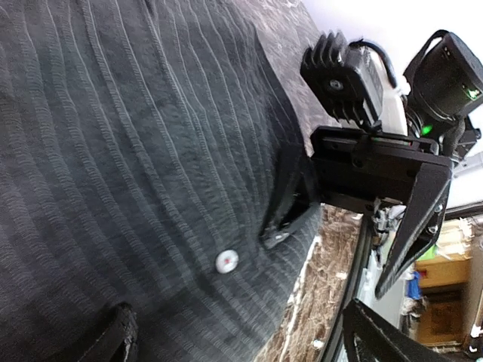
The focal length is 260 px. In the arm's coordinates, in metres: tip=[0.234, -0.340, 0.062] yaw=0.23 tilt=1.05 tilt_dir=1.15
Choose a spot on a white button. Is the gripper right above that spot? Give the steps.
White button: pixel (227, 260)
Going straight down, the gripper lands at: (178, 307)
Offset right in the picture ≈ 0.036 m
Offset up in the picture ≈ 0.026 m
Picture right, in the arm's axes = (cos(yaw), sin(yaw)) = (cos(0.23), sin(0.23)) = (0.974, 0.228)
Picture up, in the arm's axes = (-sin(yaw), cos(yaw)) = (-0.228, 0.974)
Move = offset right × picture right + offset up × picture up = 0.036 × (0.974, 0.228) + 0.026 × (-0.228, 0.974) = (0.029, 0.034) m
Target = tip + move = (0.234, -0.340) + (0.029, 0.034) = (0.263, -0.306) m
Distance to move = √(0.029² + 0.034²) = 0.045 m
Lined up (within 0.02 m)? 0.045 ≥ 0.02, so no
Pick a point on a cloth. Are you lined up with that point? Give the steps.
Cloth: pixel (148, 120)
Going straight down, the gripper lands at: (178, 307)
Offset right in the picture ≈ -0.029 m
Offset up in the picture ≈ 0.096 m
Picture right, in the arm's axes = (cos(yaw), sin(yaw)) = (cos(0.23), sin(0.23)) = (0.974, 0.228)
Picture up, in the arm's axes = (-sin(yaw), cos(yaw)) = (-0.228, 0.974)
Move = offset right × picture right + offset up × picture up = -0.029 × (0.974, 0.228) + 0.096 × (-0.228, 0.974) = (-0.050, 0.087) m
Target = tip + move = (0.234, -0.340) + (-0.050, 0.087) = (0.184, -0.253) m
Distance to move = √((-0.050)² + 0.087²) = 0.100 m
Lined up (within 0.02 m)? 0.100 ≥ 0.02, so no
